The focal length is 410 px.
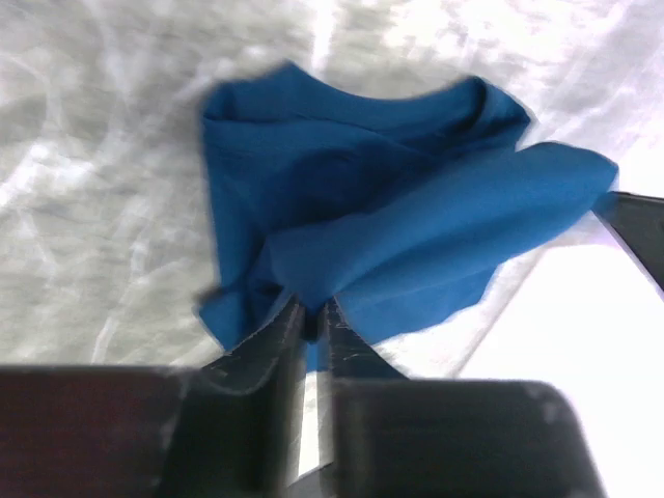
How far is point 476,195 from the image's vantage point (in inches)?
7.91

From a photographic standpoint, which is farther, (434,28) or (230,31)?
(434,28)

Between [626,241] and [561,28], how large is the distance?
158 millimetres

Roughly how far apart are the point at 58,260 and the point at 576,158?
263 millimetres

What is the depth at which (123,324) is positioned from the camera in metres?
0.210

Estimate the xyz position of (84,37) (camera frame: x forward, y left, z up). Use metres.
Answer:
(0.133, 0.081, 0.071)

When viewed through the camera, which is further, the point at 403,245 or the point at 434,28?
the point at 434,28

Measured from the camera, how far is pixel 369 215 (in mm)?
203

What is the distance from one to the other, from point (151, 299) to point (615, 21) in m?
0.397

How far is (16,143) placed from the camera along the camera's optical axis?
0.455 ft

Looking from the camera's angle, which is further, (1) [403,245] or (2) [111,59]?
(1) [403,245]

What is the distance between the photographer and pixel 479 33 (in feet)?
0.785

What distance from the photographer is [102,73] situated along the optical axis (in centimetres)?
14.1

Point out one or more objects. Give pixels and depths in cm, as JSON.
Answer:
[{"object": "blue cloth", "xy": [394, 208], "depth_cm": 19.5}]

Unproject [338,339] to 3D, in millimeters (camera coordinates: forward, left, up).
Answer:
(97, -2, -21)

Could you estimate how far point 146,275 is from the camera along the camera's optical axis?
0.659 feet

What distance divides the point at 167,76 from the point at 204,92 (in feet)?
0.053

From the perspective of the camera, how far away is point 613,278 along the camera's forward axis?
0.612m
